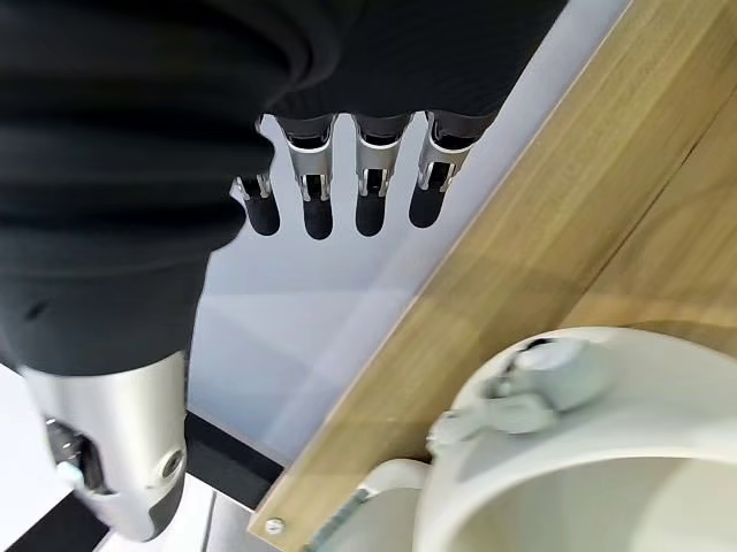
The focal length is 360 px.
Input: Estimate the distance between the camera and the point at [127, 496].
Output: Somewhere near 7.3 centimetres.
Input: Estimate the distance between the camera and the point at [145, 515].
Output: Somewhere near 7.7 centimetres.
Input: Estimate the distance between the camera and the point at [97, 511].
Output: Somewhere near 7.6 centimetres.
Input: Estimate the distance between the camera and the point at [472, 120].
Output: Somewhere near 9.5 centimetres.
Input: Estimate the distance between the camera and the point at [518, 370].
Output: Somewhere near 17.2 centimetres.
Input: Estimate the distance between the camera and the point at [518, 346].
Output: Somewhere near 23.5 centimetres.
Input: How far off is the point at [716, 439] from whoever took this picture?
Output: 11.1 centimetres, roughly.
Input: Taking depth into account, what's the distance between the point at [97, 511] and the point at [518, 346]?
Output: The distance is about 22.7 centimetres.
